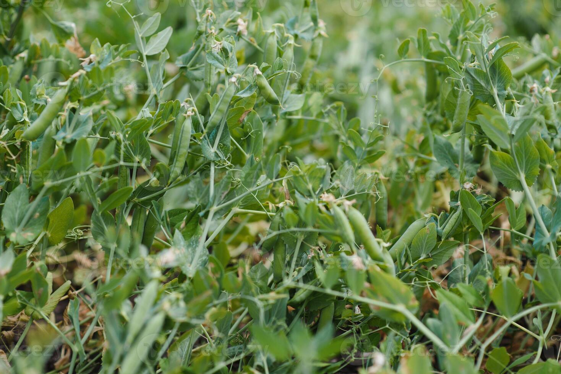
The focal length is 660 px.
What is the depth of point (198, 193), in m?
0.574
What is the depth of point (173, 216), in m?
0.594
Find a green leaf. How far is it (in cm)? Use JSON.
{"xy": [510, 167], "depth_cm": 56.7}
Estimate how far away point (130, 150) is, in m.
0.569
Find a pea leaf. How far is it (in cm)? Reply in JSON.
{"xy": [60, 221], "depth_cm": 56.0}
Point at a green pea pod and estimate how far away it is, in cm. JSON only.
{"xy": [181, 148], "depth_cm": 56.0}
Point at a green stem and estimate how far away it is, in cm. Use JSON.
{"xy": [387, 307], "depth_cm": 48.3}
